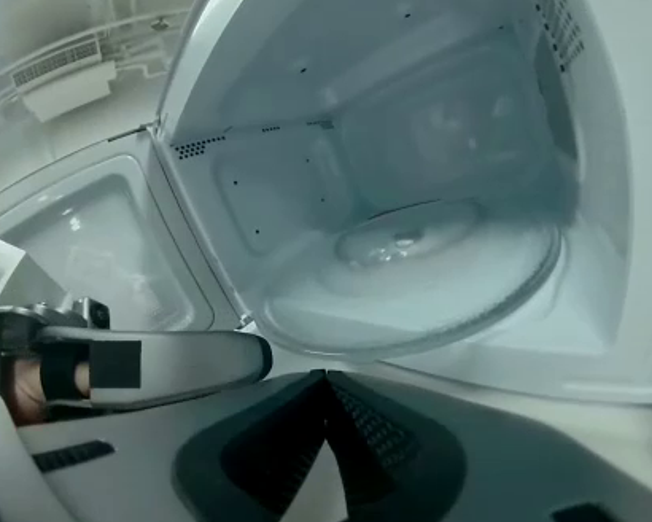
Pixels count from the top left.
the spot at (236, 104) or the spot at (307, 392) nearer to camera spot at (307, 392)
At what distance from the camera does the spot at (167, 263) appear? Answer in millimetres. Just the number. 210
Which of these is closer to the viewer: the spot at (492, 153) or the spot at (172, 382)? spot at (172, 382)
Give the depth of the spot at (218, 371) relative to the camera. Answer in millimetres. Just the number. 92
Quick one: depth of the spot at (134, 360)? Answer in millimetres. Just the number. 77
